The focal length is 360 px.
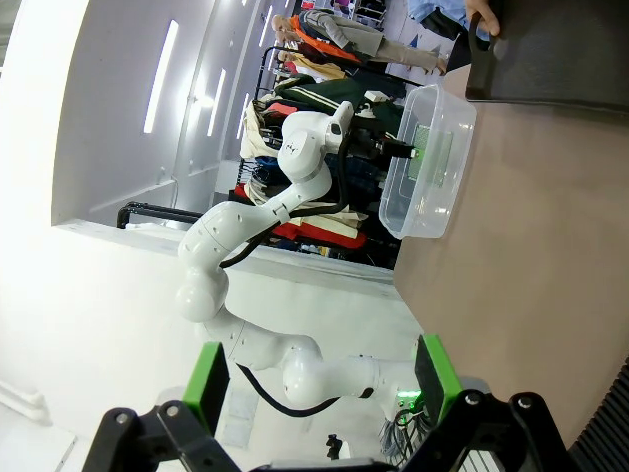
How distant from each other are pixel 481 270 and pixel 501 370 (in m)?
0.18

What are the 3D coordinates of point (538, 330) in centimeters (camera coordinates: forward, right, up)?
(39.3, 29.0, -12.1)

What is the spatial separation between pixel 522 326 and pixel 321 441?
86.98 inches

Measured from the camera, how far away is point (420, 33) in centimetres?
376.2

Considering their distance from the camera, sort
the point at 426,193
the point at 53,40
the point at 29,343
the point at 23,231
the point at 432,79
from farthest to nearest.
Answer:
the point at 432,79, the point at 29,343, the point at 23,231, the point at 53,40, the point at 426,193

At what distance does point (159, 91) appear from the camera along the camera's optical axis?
9.881ft

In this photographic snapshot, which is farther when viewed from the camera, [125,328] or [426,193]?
[125,328]

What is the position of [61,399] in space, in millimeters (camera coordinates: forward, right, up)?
(2110, -1980, -1263)

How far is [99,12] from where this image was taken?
162.1 cm

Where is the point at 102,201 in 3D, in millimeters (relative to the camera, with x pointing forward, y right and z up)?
(2442, -1632, 272)

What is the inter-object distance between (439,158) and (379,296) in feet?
4.75

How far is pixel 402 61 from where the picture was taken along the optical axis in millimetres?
2935

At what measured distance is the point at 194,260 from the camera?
74.1 centimetres

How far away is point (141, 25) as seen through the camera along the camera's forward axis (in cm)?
220.7

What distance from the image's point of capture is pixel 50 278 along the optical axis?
1876 millimetres

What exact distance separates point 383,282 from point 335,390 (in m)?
1.43

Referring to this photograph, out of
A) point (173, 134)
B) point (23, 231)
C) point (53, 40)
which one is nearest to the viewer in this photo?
point (53, 40)

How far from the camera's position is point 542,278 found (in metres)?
0.41

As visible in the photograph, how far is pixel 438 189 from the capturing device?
68.4 cm

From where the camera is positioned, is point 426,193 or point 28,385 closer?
point 426,193

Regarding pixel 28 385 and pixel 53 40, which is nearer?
pixel 53 40

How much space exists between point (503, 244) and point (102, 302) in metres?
2.17

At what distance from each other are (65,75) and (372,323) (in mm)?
2314
